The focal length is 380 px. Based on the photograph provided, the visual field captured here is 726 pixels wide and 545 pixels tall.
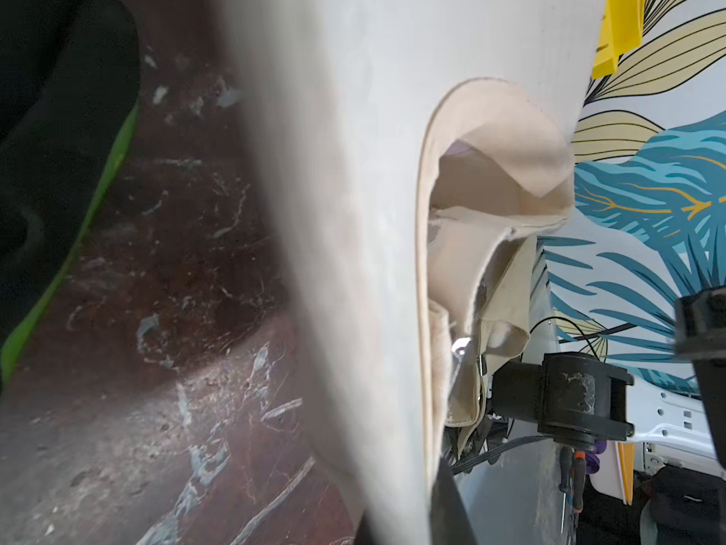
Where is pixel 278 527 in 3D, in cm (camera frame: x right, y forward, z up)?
(-4.9, 24.6, -14.6)

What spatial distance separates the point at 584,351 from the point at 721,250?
0.295m

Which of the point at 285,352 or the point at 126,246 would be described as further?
the point at 285,352

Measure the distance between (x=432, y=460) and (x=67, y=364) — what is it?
0.538 ft

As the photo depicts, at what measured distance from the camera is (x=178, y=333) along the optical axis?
20.3 centimetres

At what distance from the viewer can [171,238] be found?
200mm

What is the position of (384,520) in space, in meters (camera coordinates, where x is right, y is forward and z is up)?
(0.004, 0.067, -0.040)

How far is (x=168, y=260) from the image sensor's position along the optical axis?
199mm

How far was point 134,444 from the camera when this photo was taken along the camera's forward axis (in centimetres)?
19.0

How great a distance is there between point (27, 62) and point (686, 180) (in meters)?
0.686

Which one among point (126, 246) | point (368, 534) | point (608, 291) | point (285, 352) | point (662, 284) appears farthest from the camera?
point (608, 291)

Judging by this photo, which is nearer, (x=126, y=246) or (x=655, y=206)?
(x=126, y=246)

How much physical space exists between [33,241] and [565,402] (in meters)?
0.406

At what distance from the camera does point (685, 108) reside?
458 millimetres

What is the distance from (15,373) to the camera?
161 mm

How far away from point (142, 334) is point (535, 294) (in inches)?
23.55

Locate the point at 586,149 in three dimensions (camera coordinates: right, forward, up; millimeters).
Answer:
(360, 557, 184)

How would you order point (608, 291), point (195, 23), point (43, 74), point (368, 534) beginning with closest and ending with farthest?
1. point (368, 534)
2. point (43, 74)
3. point (195, 23)
4. point (608, 291)

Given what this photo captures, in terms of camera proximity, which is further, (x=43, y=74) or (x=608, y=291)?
(x=608, y=291)

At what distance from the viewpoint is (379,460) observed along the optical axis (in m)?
0.069

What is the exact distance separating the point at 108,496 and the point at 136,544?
2.7 cm

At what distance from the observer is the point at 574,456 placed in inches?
27.40

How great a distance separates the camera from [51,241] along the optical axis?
0.503 ft
